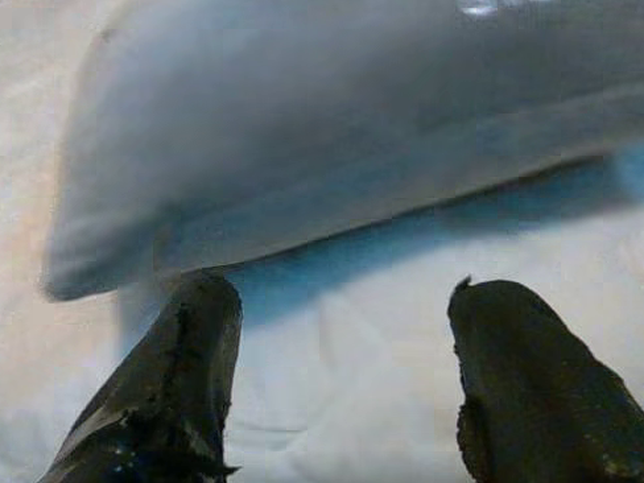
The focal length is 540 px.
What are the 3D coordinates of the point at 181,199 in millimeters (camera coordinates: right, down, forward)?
(-65, -19, 247)

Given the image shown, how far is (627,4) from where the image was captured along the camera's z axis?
9.87 inches

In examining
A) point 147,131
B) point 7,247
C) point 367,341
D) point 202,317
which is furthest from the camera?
point 7,247

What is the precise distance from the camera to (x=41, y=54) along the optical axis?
667 mm

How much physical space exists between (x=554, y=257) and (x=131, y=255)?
22.6 centimetres

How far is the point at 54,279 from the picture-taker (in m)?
0.24

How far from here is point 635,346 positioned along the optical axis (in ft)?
0.90

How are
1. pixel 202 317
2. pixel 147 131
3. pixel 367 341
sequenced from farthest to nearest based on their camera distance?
pixel 367 341 → pixel 147 131 → pixel 202 317

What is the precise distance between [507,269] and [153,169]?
0.20 m

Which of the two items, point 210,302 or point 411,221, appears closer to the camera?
point 210,302

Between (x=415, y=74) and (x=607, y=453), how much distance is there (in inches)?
8.52

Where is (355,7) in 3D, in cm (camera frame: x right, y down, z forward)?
(1.6, -11.2, 26.1)

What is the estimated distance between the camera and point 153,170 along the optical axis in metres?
0.24

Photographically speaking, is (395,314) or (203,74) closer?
(203,74)

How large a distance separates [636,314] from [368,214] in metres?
0.15

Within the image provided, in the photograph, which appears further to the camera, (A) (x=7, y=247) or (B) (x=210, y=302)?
(A) (x=7, y=247)

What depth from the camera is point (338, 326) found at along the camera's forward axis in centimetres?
30.8

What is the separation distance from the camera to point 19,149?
0.49 meters

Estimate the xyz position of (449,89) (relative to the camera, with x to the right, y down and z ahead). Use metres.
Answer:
(0.058, -0.069, 0.249)

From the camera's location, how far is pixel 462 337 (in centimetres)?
9.8

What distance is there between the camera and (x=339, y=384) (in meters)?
0.29

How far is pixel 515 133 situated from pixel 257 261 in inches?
6.58

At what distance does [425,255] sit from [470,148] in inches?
2.88
